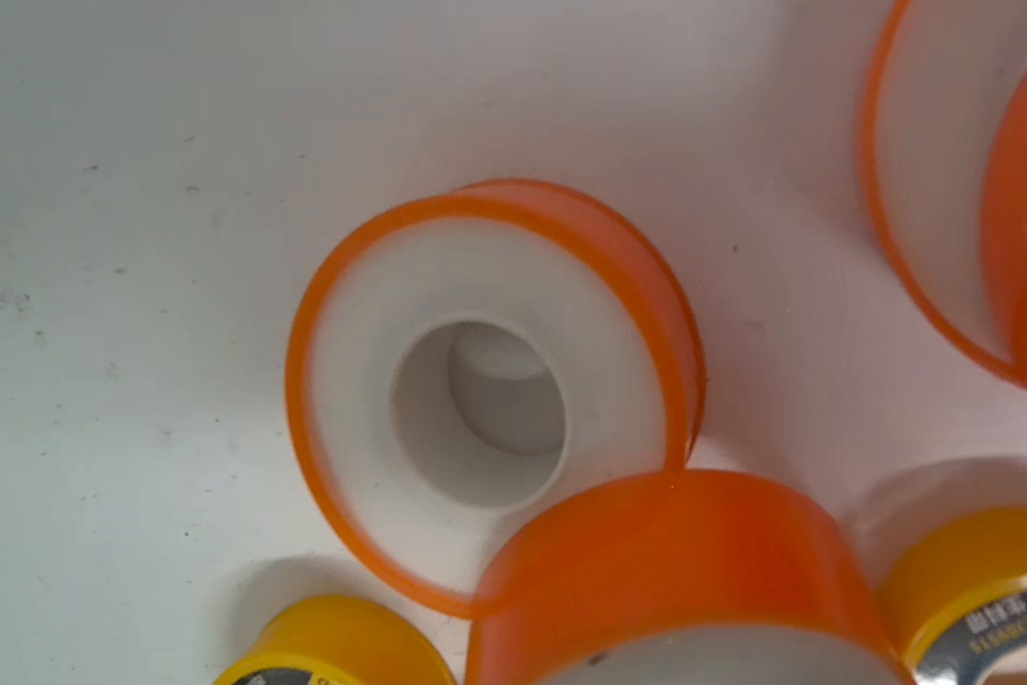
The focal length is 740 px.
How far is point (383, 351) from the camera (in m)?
0.126
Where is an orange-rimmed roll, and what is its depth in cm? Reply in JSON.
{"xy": [496, 367], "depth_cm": 14.7}
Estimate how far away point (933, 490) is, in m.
0.134
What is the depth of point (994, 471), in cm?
13.1
